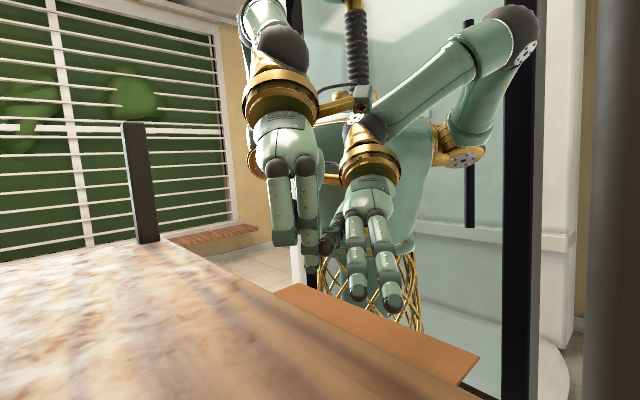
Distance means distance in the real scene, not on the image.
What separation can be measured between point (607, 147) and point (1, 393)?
44.0cm

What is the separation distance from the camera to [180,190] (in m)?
3.24

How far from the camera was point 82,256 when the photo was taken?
68.7cm

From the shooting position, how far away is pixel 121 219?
289.2cm

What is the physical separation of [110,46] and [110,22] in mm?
237

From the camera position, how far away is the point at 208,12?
316.3cm

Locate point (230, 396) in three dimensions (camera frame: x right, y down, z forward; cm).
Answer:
(-7.0, 15.4, 23.2)

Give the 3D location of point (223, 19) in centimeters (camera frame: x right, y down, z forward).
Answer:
(-104.9, -196.2, 323.0)

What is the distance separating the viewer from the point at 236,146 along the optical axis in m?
3.45

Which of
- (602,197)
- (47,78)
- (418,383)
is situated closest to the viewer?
(602,197)

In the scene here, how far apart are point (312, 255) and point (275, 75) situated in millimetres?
140

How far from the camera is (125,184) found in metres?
2.74

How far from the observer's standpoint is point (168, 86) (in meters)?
3.12

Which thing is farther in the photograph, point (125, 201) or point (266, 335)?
point (125, 201)

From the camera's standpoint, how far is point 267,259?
10.954 feet

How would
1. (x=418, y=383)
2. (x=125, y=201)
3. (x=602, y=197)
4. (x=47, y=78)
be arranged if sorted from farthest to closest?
1. (x=125, y=201)
2. (x=47, y=78)
3. (x=418, y=383)
4. (x=602, y=197)

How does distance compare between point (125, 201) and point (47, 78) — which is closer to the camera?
point (47, 78)

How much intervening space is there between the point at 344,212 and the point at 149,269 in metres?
0.48

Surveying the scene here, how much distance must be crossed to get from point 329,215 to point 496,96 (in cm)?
32.8

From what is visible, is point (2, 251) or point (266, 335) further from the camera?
point (2, 251)

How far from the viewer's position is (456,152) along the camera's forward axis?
54.3 centimetres

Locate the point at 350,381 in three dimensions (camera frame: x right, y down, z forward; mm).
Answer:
(25, 146, 240)

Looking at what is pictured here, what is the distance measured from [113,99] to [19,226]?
1.29 metres
